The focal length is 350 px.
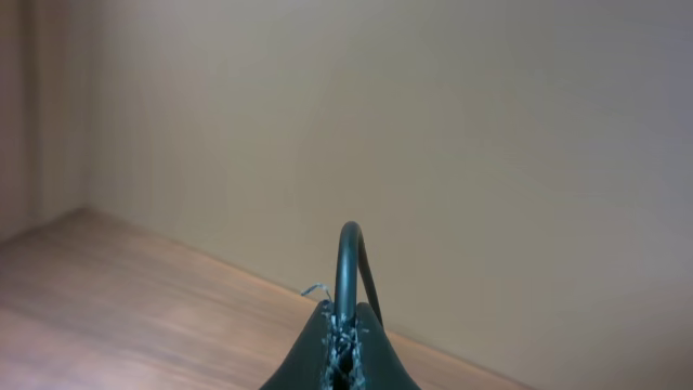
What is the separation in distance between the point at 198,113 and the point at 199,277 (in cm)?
32.8

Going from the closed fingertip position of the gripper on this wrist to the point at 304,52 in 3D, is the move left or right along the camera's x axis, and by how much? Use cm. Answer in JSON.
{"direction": "left", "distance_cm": 7.0}

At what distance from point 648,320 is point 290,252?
711mm

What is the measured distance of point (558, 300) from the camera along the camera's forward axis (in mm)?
683

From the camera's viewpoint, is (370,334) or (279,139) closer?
(370,334)

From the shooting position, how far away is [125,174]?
73.1 cm

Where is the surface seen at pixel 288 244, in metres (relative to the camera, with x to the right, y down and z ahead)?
(-0.123, 0.101, 0.734)

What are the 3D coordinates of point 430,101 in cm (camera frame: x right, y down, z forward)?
(13.6, -15.5, 57.7)

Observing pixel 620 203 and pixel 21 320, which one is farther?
pixel 620 203

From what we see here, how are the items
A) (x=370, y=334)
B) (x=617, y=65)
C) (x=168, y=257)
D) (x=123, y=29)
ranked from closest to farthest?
(x=370, y=334) < (x=617, y=65) < (x=123, y=29) < (x=168, y=257)

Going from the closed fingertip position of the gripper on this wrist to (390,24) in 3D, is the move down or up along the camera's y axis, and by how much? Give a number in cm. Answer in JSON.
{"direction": "up", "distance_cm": 29.7}

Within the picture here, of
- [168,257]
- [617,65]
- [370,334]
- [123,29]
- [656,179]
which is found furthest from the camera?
[168,257]

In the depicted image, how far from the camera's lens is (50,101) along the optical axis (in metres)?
0.599

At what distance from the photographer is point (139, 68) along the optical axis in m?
0.635

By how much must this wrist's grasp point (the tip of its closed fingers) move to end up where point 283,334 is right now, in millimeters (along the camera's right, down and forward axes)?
(-122, 230, 572)

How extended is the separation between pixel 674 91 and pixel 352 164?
0.500 meters

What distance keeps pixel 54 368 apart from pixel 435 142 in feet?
2.162

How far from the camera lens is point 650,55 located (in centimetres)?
49.8

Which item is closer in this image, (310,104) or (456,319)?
(310,104)

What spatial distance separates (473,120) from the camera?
1.898 feet

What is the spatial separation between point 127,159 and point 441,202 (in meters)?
0.635

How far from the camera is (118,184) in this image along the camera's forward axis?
74.4 centimetres

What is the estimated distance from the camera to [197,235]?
0.761 metres

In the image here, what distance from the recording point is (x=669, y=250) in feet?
1.998

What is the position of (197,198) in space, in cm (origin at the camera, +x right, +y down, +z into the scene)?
(-31.1, 0.6, 72.6)

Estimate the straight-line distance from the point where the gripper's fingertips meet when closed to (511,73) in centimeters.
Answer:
55.8

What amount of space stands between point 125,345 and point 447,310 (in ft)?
1.931
